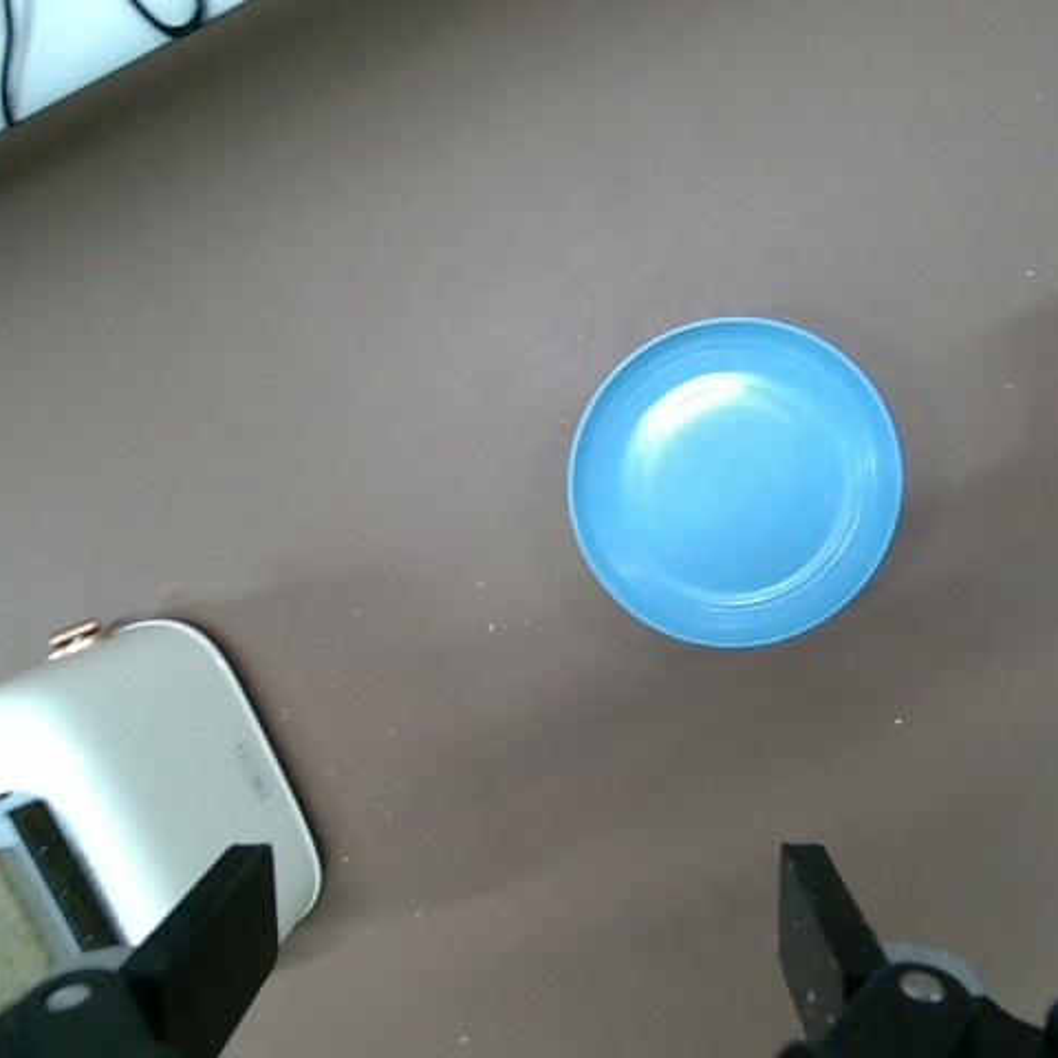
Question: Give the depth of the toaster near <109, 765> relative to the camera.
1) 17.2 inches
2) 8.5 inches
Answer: 1

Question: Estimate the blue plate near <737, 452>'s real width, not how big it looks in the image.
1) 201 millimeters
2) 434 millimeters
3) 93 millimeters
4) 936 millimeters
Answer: 1

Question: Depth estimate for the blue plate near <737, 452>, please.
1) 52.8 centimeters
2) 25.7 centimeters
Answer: 1

